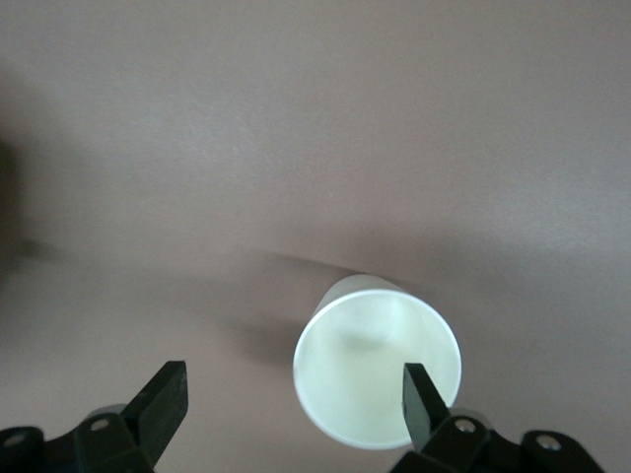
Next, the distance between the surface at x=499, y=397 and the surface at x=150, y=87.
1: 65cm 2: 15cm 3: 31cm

3: 31cm

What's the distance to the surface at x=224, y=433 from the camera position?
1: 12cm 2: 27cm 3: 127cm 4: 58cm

2: 27cm

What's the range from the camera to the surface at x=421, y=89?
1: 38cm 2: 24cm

2: 24cm

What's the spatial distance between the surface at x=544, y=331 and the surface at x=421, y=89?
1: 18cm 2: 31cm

1: 18cm

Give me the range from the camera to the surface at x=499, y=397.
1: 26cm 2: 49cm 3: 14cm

1: 26cm

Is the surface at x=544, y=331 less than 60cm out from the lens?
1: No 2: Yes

2: Yes

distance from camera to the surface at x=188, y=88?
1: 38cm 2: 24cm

2: 24cm

